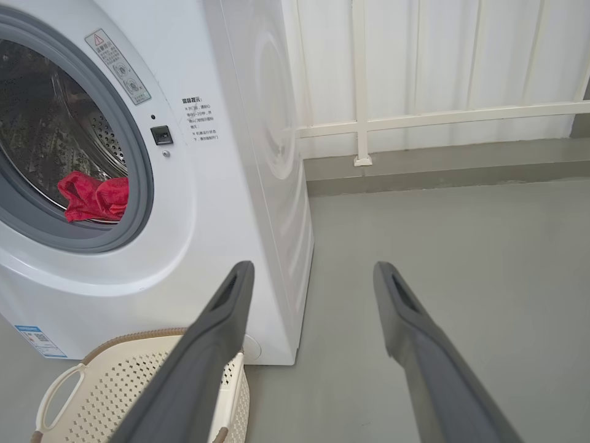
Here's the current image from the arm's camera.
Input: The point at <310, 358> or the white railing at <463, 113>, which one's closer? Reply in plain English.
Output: Looks like the point at <310, 358>.
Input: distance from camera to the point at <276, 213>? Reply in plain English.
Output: Approximately 0.490 metres.
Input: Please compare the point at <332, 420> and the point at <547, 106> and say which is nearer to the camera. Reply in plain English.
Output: The closer one is the point at <332, 420>.
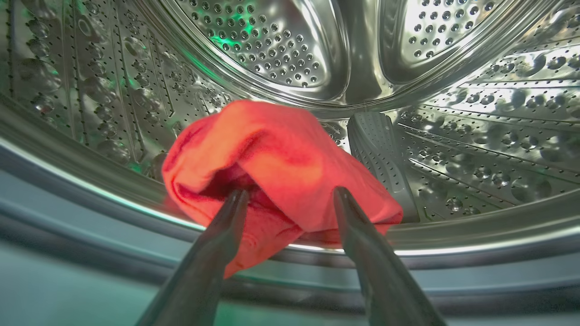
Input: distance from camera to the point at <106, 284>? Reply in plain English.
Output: Approximately 0.102 metres.
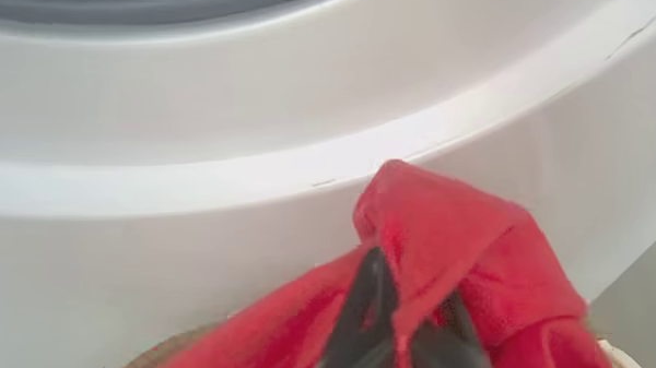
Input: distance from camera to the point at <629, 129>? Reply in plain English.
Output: Approximately 0.228 metres.
